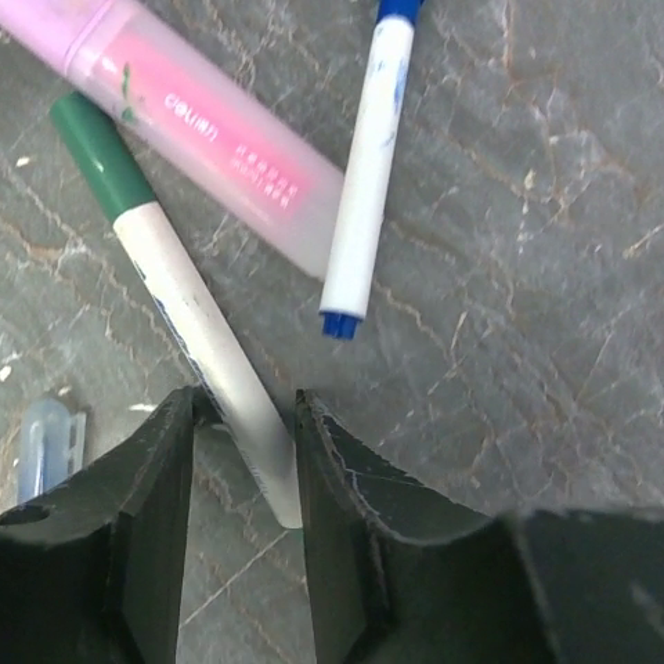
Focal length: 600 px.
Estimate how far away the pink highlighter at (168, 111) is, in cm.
13.3
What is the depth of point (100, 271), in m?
0.150
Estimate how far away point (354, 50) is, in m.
0.146
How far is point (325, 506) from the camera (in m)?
0.079
